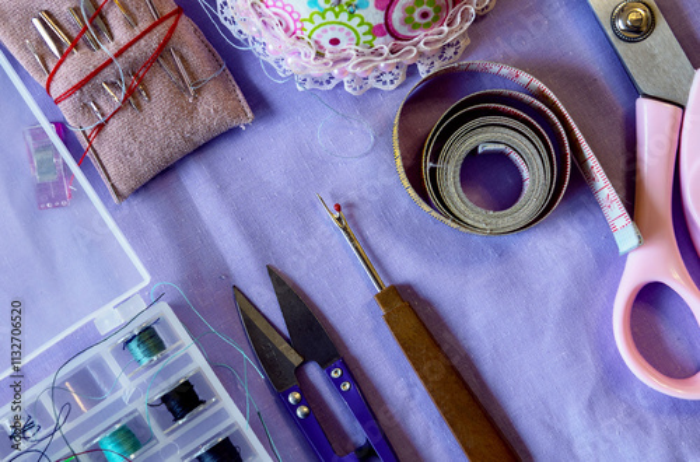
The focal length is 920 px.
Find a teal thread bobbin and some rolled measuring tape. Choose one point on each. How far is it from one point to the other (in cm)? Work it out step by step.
Teal thread bobbin: at (146, 345), depth ≈ 42.9 cm
Rolled measuring tape: at (506, 135), depth ≈ 43.7 cm
Offset across the image ≈ 19.6 cm
Depth offset = 43.7 - 42.9 = 0.8 cm
Distance = √(offset across the image² + depth offset²) = √(19.6² + 0.8²) = 19.6 cm
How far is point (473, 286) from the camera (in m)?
0.455
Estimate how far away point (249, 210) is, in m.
0.458
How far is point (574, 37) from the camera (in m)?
0.462
